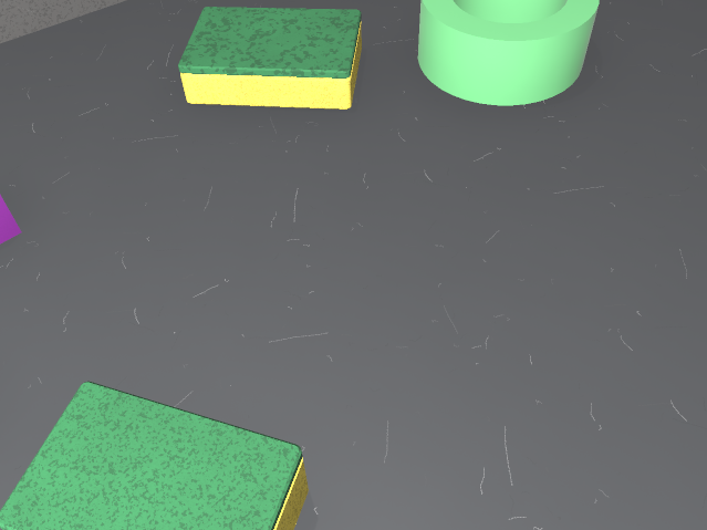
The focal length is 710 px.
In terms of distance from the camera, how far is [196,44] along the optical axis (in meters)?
0.48

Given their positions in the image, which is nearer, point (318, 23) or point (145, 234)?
point (145, 234)

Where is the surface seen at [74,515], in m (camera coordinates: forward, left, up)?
(0.261, 0.105, -0.095)

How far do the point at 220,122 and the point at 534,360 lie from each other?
26.1cm

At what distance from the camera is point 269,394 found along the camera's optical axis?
13.37 inches

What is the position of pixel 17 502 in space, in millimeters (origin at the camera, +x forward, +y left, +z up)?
(264, 129, -91)

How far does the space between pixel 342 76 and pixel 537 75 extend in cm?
12.5

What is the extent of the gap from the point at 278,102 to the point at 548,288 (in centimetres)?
22.1

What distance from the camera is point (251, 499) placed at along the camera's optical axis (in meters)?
0.26

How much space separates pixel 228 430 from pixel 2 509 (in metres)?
0.09

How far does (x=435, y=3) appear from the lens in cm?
47.2

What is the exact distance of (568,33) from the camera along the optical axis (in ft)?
1.47

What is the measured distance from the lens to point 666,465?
313mm

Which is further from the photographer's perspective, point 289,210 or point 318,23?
point 318,23

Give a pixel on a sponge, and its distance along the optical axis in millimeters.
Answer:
[159, 503], 263 millimeters

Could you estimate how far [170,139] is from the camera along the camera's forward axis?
1.528 feet

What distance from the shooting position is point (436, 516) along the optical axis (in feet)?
0.98
